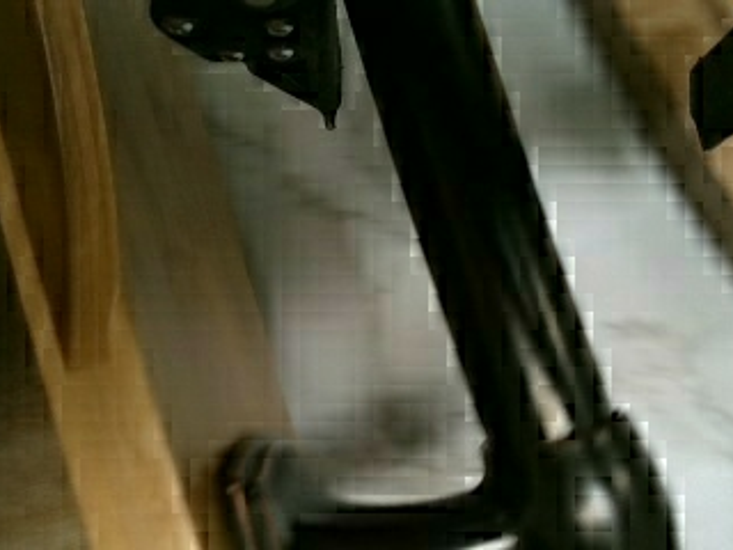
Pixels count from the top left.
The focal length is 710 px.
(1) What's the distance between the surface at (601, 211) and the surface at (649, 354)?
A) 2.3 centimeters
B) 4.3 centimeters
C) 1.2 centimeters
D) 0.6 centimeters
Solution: B) 4.3 centimeters
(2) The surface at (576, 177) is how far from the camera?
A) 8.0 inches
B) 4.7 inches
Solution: A) 8.0 inches
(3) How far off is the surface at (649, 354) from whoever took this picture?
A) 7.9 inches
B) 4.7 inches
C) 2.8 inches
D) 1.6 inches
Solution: A) 7.9 inches
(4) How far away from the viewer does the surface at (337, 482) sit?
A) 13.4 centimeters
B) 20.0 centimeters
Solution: B) 20.0 centimeters
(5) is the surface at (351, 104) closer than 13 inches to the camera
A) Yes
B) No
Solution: A) Yes
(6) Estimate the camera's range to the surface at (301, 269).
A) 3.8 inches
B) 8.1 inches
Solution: B) 8.1 inches
